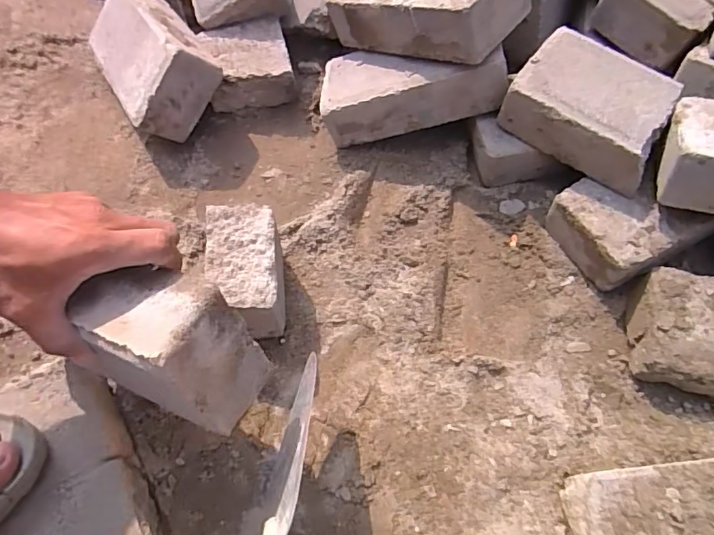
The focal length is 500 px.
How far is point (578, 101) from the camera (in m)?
0.500
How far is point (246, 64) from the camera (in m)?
0.608
